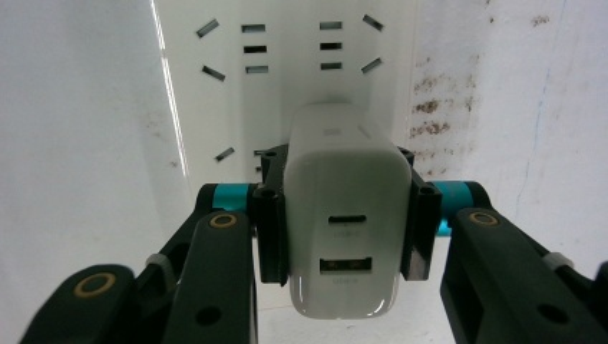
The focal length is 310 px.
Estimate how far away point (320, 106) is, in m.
0.108
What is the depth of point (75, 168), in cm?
13.5
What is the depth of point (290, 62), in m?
0.103
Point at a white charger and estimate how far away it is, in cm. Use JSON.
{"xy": [347, 179], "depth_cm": 7.7}
